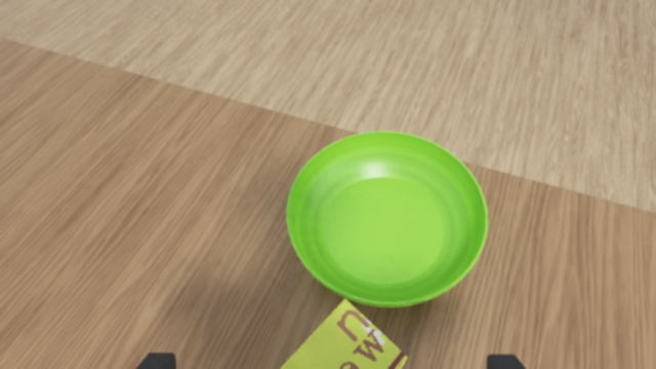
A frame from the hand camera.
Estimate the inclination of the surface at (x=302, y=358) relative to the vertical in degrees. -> 90°
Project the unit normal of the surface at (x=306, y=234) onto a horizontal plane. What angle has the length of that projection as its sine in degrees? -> 44°
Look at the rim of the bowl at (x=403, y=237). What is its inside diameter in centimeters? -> 10.9cm
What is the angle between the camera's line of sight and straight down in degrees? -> 34°
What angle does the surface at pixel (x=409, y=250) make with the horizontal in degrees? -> 0°
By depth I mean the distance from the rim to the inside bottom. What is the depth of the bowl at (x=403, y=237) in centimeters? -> 2.6cm
